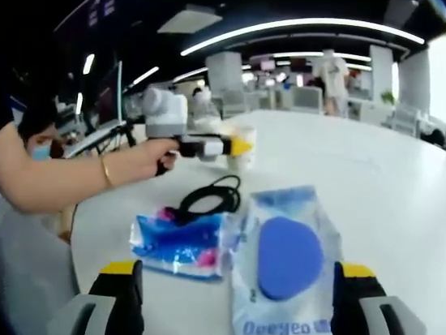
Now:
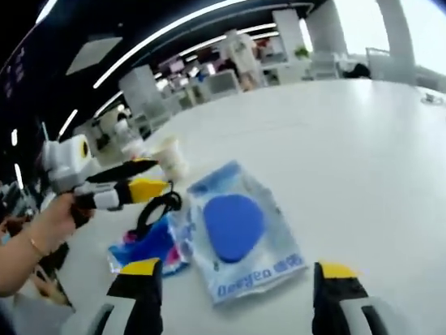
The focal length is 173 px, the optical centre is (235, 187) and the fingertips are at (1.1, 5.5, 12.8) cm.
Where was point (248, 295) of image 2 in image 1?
out of view
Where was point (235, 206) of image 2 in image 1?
[298, 236]
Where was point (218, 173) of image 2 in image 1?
[292, 192]
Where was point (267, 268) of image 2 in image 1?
[307, 322]
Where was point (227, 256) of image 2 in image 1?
[268, 290]
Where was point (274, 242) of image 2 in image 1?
[325, 295]
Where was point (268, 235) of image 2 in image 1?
[321, 285]
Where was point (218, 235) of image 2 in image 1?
[267, 261]
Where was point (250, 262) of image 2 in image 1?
[292, 308]
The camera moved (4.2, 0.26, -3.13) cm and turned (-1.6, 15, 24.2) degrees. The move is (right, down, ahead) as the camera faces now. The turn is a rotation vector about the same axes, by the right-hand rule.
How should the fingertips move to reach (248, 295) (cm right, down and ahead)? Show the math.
Match in image 1: out of view, so can't triangulate
Depth: about 15.2 cm
Right of the camera: about 1.3 cm
Down from the camera: about 11.2 cm
Offset = (right, down, depth) - fingertips = (1.3, 11.2, 15.2) - (1.1, 5.5, 12.8) = (0.2, 5.7, 2.4) cm
Would the fingertips close on that exact spot? no
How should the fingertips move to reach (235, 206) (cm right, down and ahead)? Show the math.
Match in image 1: (298, 236)
Lens distortion: too large to triangulate
Depth: about 23.6 cm
Right of the camera = (x - centre x) * depth / focal length = (235 - 235) * 23.6 / 173 = 0.0 cm
Down from the camera = (y - centre y) * depth / focal length = (206 - 187) * 23.6 / 173 = 2.6 cm
Offset = (right, down, depth) - fingertips = (0.0, 2.6, 23.6) - (1.1, 5.5, 12.8) = (-1.1, -2.9, 10.8) cm
Would the fingertips close on that exact spot? no
